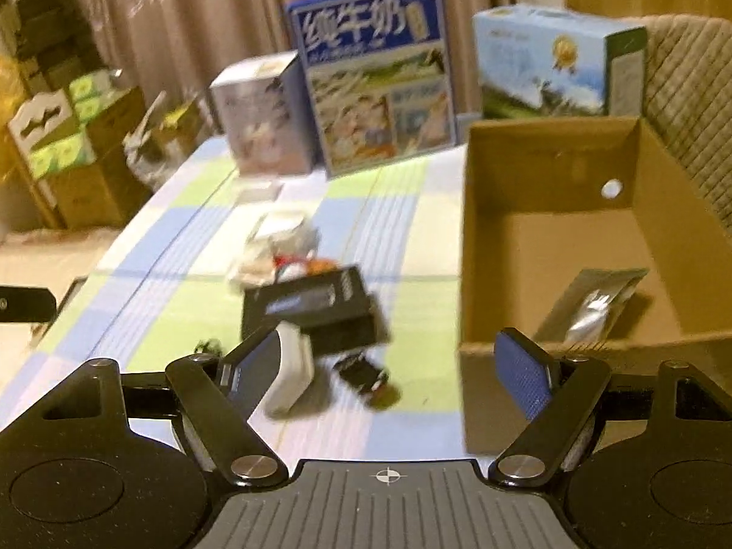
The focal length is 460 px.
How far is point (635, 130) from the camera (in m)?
0.462
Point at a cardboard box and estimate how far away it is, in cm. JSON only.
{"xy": [538, 221], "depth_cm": 54.1}
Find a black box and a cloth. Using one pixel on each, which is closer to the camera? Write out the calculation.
Black box: at (332, 306), depth: about 42.0 cm
Cloth: at (717, 81), depth: about 65.3 cm
Comparison: 42.0 < 65.3
Answer: black box
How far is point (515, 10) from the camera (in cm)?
69.5
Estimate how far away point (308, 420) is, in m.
0.362
